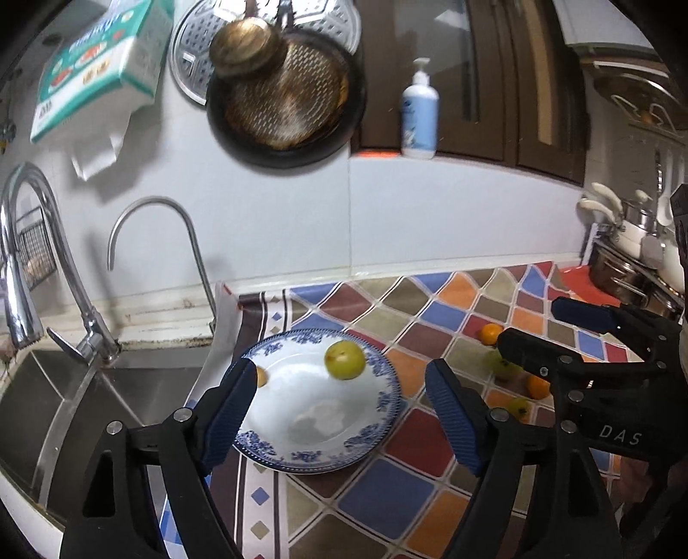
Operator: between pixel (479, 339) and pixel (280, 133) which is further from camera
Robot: Pixel (479, 339)
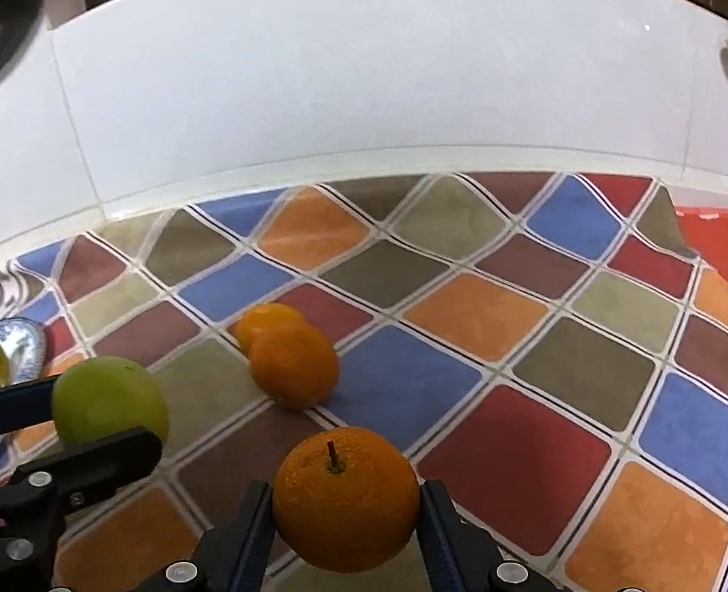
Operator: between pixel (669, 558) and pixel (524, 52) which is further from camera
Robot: Pixel (524, 52)
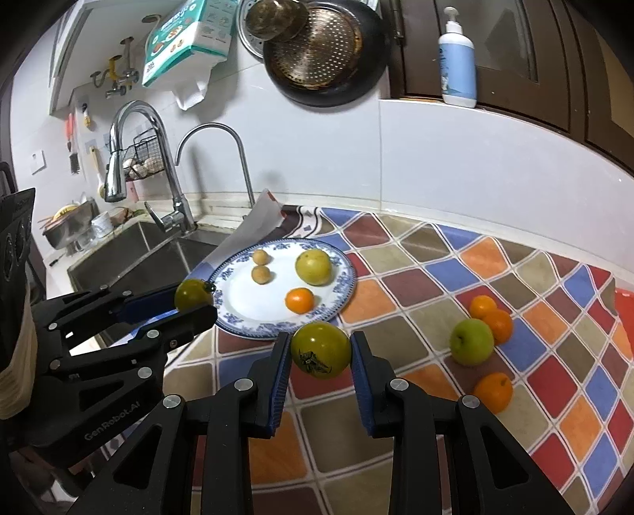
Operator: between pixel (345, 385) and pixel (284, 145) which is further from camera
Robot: Pixel (284, 145)
